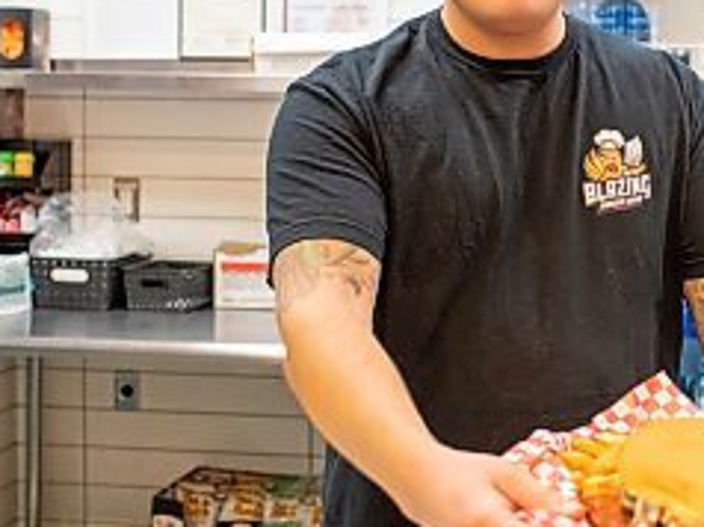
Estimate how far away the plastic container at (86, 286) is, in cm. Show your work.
Endpoints: (29, 261), (144, 261)
Real size ≈ 30.4 cm
Size in the image = 144 − 29 = 115 px
Focal length ≈ 1380 px
Distance from the camera = focal length × real size ÷ size in the image = 1380 × 30.4 ÷ 115 = 364.8 cm
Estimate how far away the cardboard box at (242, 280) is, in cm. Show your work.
Endpoints: (241, 241), (241, 309)
Real size ≈ 18.0 cm
Size in the image = 309 − 241 = 68 px
Distance from the camera = focal length × real size ÷ size in the image = 1380 × 18.0 ÷ 68 = 365.3 cm
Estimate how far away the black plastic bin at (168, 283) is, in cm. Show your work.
Endpoints: (123, 286), (212, 286)
Real size ≈ 23.5 cm
Size in the image = 212 − 123 = 89 px
Distance from the camera = focal length × real size ÷ size in the image = 1380 × 23.5 ÷ 89 = 364.4 cm
